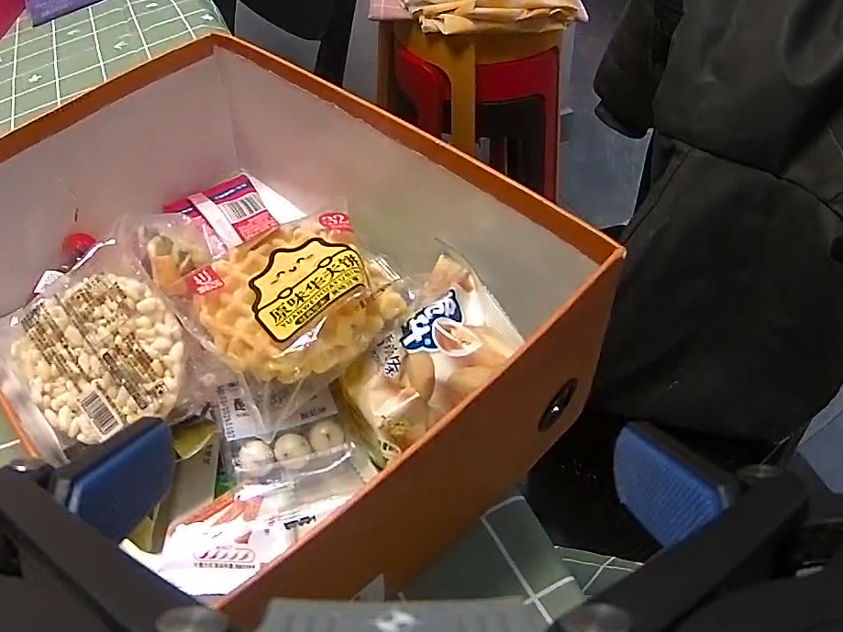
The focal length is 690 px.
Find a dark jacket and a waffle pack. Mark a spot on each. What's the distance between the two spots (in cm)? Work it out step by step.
Dark jacket: at (821, 122), depth ≈ 47.8 cm
Waffle pack: at (289, 310), depth ≈ 28.8 cm
Difference across the image ≈ 41.4 cm
Depth difference = 47.8 - 28.8 = 19.0 cm
Distance = sqrt(difference across the image^2 + depth difference^2) = sqrt(41.4^2 + 19.0^2) = 45.6 cm
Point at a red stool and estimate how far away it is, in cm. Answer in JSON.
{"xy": [482, 76], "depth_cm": 104.3}
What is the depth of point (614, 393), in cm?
67.0
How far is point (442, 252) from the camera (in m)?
0.35
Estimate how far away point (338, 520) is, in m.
0.19
